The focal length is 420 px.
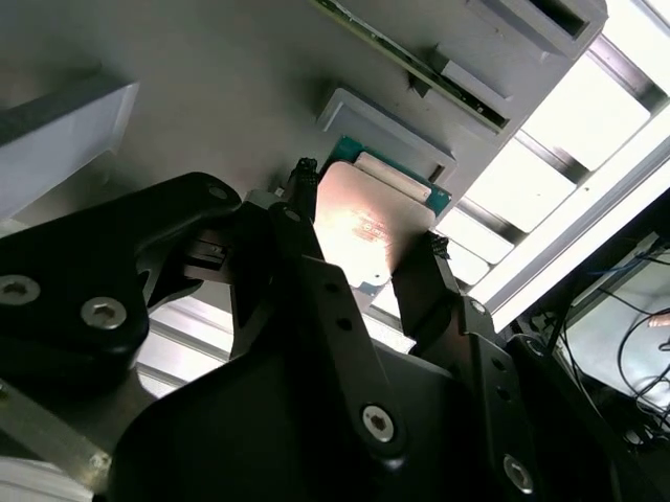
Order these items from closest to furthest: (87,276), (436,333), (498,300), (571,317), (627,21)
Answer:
(87,276)
(436,333)
(627,21)
(498,300)
(571,317)

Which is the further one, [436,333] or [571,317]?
[571,317]

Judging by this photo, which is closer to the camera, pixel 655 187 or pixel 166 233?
pixel 166 233

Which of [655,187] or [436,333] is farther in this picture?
[655,187]

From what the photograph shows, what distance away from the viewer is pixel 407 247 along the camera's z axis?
15.0cm

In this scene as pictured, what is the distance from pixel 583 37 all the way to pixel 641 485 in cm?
12.6

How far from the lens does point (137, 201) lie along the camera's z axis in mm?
90

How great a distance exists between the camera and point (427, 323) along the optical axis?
0.13 m

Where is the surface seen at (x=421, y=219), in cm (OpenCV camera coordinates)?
(3.0, -1.0, 14.4)

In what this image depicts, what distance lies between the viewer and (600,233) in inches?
8.14

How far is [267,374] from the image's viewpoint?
72mm

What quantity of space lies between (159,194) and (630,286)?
132.5 cm

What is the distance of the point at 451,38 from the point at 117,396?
0.507ft

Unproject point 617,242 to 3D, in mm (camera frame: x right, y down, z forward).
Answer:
(712, -18, 1031)

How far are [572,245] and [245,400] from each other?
0.20m

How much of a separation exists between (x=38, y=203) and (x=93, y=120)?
75 mm

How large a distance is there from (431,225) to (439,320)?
3.7cm

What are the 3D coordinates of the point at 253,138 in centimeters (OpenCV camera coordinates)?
(-3.3, -4.7, 17.5)

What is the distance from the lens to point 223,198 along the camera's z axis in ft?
0.35

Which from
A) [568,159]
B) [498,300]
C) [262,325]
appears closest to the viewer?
[262,325]

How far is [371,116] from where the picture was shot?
15.8 cm

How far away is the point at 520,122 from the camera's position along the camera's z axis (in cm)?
16.9

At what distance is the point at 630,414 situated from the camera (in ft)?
4.98
